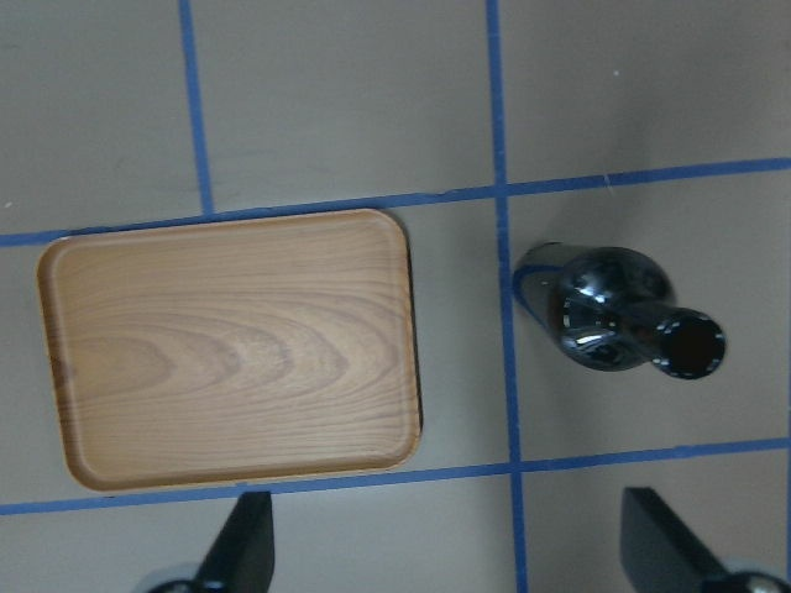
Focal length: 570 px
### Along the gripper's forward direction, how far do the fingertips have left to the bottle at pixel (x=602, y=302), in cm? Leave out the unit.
15.4

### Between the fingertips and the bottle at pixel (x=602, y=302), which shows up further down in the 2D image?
the fingertips

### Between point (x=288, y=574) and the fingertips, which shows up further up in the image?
the fingertips

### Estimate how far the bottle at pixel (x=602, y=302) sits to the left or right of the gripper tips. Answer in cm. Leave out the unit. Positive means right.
9.6

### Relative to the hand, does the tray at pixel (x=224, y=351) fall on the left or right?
left

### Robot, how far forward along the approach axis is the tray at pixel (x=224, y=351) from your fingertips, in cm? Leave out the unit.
33.0

